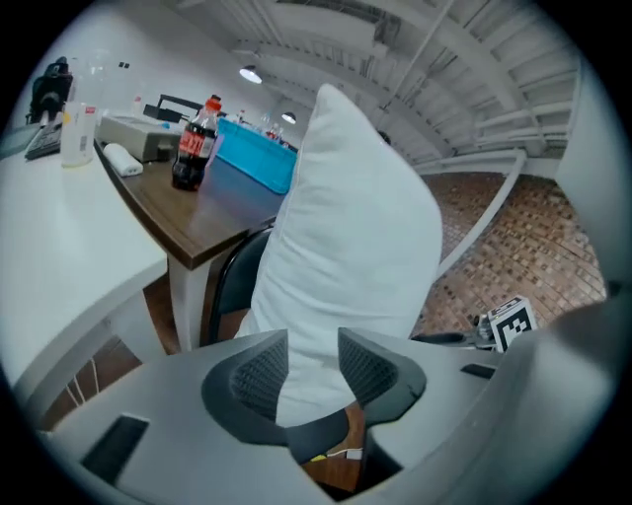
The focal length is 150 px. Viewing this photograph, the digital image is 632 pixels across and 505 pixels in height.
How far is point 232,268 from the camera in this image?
9.79 inches

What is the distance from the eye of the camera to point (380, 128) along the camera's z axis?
3314 millimetres

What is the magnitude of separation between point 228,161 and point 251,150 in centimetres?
10.7

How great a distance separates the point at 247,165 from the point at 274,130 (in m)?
0.72

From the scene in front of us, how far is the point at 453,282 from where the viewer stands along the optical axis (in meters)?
1.13

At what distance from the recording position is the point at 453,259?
1.13 metres

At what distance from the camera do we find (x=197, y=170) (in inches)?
8.91

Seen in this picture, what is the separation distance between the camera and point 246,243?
0.27m

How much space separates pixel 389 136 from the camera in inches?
134.70

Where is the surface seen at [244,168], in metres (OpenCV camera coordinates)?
(-0.267, -0.310, 0.484)

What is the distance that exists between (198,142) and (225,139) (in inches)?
13.86

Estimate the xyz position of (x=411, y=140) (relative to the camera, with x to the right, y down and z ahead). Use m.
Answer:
(2.388, -2.778, 2.851)

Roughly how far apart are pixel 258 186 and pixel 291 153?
0.17 meters

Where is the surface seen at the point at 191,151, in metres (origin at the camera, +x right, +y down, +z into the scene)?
(-0.230, -0.184, 0.196)

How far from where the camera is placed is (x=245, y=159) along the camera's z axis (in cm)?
46.7

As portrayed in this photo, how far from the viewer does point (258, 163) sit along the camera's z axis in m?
0.47
